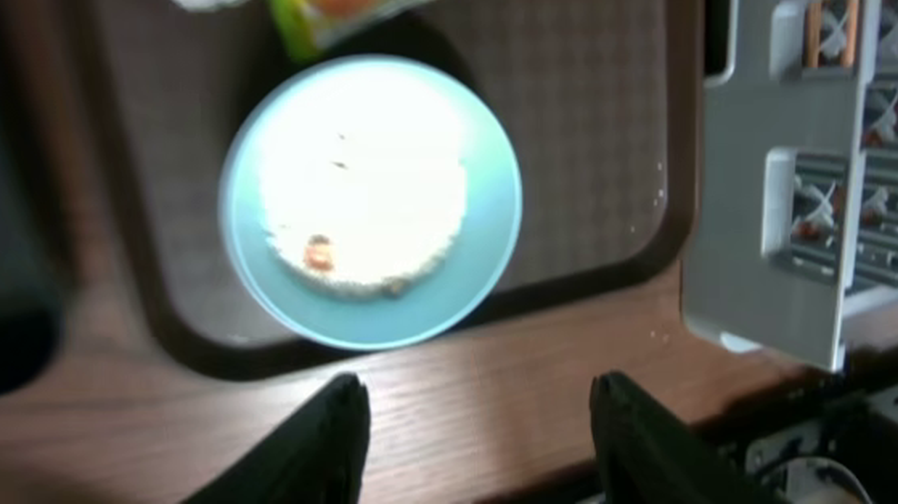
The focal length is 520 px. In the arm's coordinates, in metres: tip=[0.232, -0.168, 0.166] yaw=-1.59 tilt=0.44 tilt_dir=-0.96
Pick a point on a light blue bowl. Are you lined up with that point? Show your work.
Light blue bowl: at (371, 325)
Going straight down, the gripper lands at: (346, 220)
Error right in the image ≈ 0.006 m
Error up in the image ≈ -0.043 m
Image right, in the arm's axes = (cos(yaw), sin(yaw)) = (cos(-1.59), sin(-1.59)) = (-0.019, -1.000)
Image up, in the arm's axes = (-sin(yaw), cos(yaw)) = (1.000, -0.019)
Move = error right × image right + error up × image up = 0.006 × (-0.019, -1.000) + (-0.043) × (1.000, -0.019) = (-0.043, -0.005) m
Goal = tip + move = (0.232, -0.168) + (-0.043, -0.005) = (0.189, -0.173) m
Distance to move = √((-0.043)² + (-0.005)²) = 0.043 m
Lined up (within 0.02 m)? 0.043 ≥ 0.02, so no
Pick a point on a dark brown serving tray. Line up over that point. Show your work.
Dark brown serving tray: at (572, 39)
Going straight down, the gripper lands at: (346, 220)
Error right in the image ≈ 0.120 m
Error up in the image ≈ 0.089 m
Image right, in the arm's axes = (cos(yaw), sin(yaw)) = (cos(-1.59), sin(-1.59)) = (-0.019, -1.000)
Image up, in the arm's axes = (-sin(yaw), cos(yaw)) = (1.000, -0.019)
Move = error right × image right + error up × image up = 0.120 × (-0.019, -1.000) + 0.089 × (1.000, -0.019) = (0.087, -0.122) m
Goal = tip + move = (0.232, -0.168) + (0.087, -0.122) = (0.319, -0.290) m
Distance to move = √(0.087² + (-0.122)²) = 0.150 m
Lined up before the move (within 0.02 m)? 0.150 ≥ 0.02, so no
